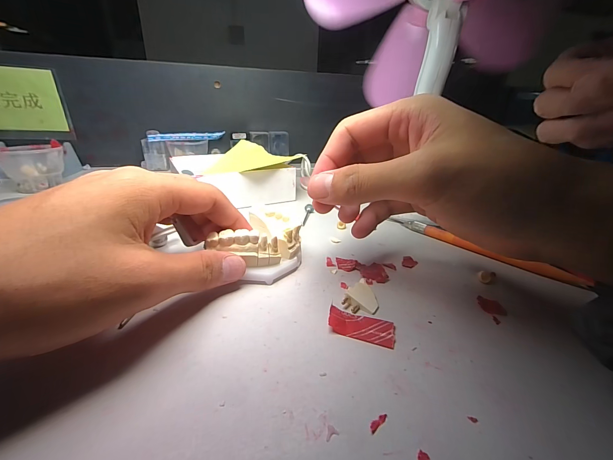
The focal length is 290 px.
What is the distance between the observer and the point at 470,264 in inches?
8.46

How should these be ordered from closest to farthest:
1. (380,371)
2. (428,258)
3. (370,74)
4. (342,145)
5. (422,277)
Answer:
(380,371) < (342,145) < (422,277) < (428,258) < (370,74)

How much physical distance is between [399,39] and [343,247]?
296 mm

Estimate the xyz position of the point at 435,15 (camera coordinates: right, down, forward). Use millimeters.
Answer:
(125, -207, 279)

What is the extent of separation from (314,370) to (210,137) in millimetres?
451

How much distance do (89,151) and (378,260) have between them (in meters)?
0.504

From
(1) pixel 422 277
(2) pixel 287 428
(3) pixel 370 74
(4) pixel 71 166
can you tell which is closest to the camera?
(2) pixel 287 428

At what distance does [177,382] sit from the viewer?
0.118 metres

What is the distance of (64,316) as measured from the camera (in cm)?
10.2

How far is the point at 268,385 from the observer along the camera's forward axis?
11.9 centimetres

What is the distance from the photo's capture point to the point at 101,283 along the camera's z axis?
10.6 cm

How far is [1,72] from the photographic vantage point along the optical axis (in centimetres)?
40.2

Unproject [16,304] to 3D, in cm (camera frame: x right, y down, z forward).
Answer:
(-9.1, 2.3, 9.1)

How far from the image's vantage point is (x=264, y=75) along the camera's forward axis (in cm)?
48.7

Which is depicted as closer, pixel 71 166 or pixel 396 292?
pixel 396 292

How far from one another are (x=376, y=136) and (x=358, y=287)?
0.090 metres

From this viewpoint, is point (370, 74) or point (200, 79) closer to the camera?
point (370, 74)

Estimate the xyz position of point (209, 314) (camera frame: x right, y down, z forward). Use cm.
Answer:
(-5.3, 4.6, 15.7)

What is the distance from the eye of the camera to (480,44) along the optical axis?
36.7 centimetres

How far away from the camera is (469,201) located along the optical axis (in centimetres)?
12.6

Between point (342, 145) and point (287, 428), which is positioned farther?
point (342, 145)

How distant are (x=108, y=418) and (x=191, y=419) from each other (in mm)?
30

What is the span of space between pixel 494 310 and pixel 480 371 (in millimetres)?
52
